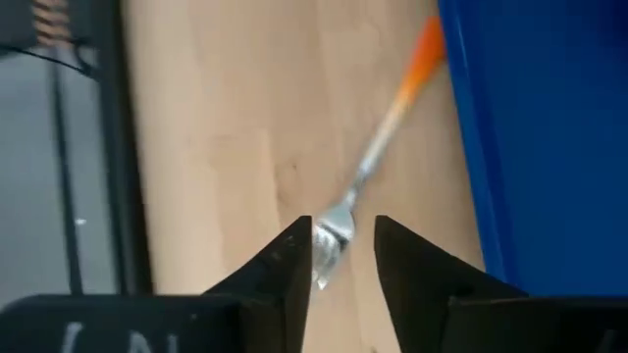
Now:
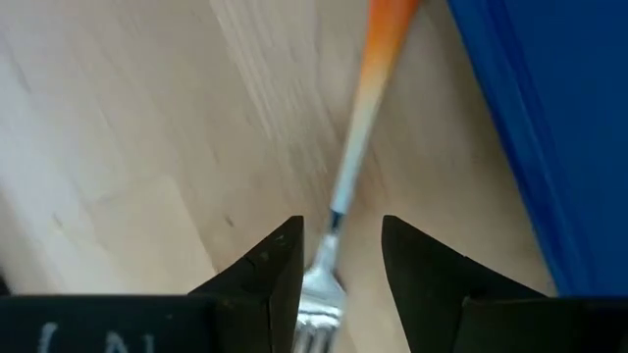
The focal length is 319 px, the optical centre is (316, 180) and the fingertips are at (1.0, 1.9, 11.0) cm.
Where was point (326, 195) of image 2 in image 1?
[358, 163]
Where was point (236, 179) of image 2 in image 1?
[307, 141]
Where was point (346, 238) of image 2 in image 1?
[364, 193]
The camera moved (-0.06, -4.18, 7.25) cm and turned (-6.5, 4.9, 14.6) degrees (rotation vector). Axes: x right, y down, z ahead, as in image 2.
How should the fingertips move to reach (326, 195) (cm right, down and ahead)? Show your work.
Match in image 1: (358, 163)
Lens distortion: small
Corrected for the turn = (358, 163) rotated by (6.5, -4.9, -14.6) degrees = (321, 120)
Disparity in y = 120 - 195 = -75 px
Pixels from centre = 120 - 180 = -60 px
Depth = (focal length * move down - pixels from centre * move ahead) / disparity = (319 * (-4.18) - (-60) * 7.25) / (-75) = (-1333.42 - (-435)) / (-75) = -898.42 / (-75) = 12.0 cm
Right of the camera = (x - centre x) * depth / focal length = (326 - 316) * 12.0 / 319 = 0.4 cm
Down from the camera = (y - centre y) * depth / focal length = (195 - 180) * 12.0 / 319 = 0.6 cm
Offset = (right, down, depth) - fingertips = (0.4, 0.6, 12.0) - (1.0, 1.9, 11.0) = (-0.6, -1.3, 1.0) cm
Between the fingers? maybe
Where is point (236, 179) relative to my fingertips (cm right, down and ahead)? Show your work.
Match in image 1: (307, 141)
Lens distortion: small
Corrected for the turn = (307, 141) rotated by (6.5, -4.9, -14.6) degrees = (265, 111)
Disparity in y = 111 - 179 = -68 px
Pixels from centre = 111 - 180 = -69 px
Depth = (focal length * move down - pixels from centre * move ahead) / disparity = (319 * (-4.18) - (-69) * 7.25) / (-68) = (-1333.42 - (-500.25)) / (-68) = -833.17 / (-68) = 12.3 cm
Right of the camera = (x - centre x) * depth / focal length = (236 - 316) * 12.3 / 319 = -3.1 cm
Down from the camera = (y - centre y) * depth / focal length = (179 - 180) * 12.3 / 319 = 0.0 cm
Offset = (right, down, depth) - fingertips = (-3.1, 0.0, 12.3) - (1.0, 1.9, 11.0) = (-4.1, -1.9, 1.3) cm
Between the fingers? no
